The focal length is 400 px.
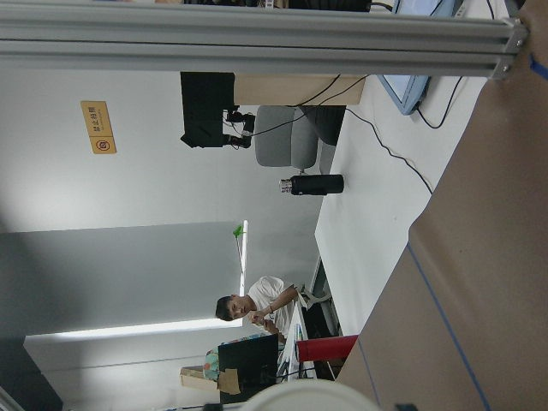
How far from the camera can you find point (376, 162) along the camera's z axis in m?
1.15

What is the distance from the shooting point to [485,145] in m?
0.55

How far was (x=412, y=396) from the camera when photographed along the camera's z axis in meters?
0.79

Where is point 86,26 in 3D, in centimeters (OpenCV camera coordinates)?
(-18.4, -17.5, 38.7)

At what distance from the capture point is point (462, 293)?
2.032 feet

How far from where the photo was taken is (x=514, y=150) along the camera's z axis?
502mm

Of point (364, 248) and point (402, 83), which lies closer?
point (402, 83)

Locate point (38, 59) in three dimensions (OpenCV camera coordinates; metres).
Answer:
(-0.241, -0.148, 0.402)

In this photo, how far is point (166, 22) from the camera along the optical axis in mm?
396

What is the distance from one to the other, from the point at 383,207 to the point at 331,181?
0.31 m

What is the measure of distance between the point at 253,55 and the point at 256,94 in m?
0.76

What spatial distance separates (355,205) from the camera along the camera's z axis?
1.31 meters

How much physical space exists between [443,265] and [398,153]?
1.369 feet

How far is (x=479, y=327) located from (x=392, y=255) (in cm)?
48.9

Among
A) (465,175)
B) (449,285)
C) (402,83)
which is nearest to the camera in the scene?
(465,175)

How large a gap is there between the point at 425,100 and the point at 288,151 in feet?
5.99

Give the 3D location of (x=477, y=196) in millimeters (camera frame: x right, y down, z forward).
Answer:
(294, -11, 575)

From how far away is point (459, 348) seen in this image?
2.079 ft

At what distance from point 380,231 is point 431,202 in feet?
1.48

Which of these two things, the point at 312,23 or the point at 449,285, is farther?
the point at 449,285

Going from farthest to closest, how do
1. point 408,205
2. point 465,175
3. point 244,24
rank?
point 408,205, point 465,175, point 244,24

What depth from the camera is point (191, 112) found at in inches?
46.62

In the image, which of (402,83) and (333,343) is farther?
(333,343)
